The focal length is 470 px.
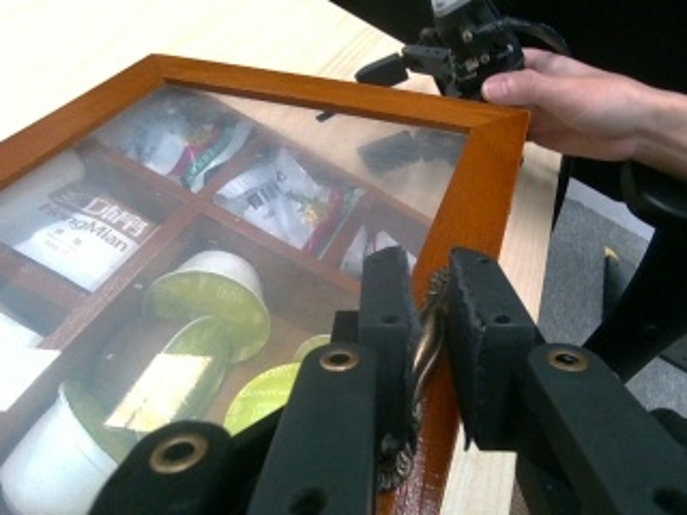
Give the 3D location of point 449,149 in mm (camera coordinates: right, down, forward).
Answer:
(51, -51, 217)

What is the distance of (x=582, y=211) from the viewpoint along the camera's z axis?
1641mm

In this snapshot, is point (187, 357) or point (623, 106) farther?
point (623, 106)

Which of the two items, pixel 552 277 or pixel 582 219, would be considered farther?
pixel 582 219

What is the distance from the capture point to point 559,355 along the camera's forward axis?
0.233 feet

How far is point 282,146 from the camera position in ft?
0.757

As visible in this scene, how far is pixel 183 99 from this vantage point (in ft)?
0.850

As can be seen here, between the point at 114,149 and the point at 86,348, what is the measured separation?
0.109 metres

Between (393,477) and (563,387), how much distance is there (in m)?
0.036

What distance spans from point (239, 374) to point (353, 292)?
0.048 meters

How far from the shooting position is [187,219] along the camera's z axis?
19.8cm

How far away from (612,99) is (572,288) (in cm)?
122.4

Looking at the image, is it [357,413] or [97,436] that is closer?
[357,413]

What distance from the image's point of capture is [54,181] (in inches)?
8.23

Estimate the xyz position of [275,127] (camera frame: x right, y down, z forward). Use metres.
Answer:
(-0.034, -0.066, 0.241)

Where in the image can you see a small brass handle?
[426,331]

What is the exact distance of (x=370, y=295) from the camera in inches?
3.49

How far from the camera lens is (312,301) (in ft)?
0.554
